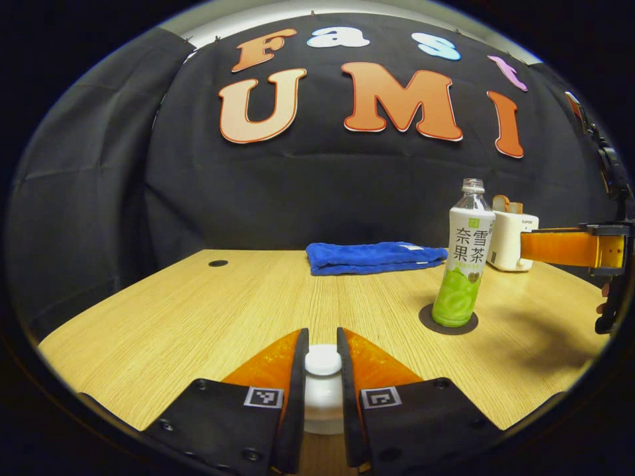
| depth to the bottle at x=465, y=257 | 20.2 centimetres. |
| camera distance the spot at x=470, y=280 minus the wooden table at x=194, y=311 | -9.4 centimetres. |
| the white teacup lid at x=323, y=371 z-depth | 9.0 centimetres. |
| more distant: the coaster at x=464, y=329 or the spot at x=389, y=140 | The spot at x=389, y=140. |
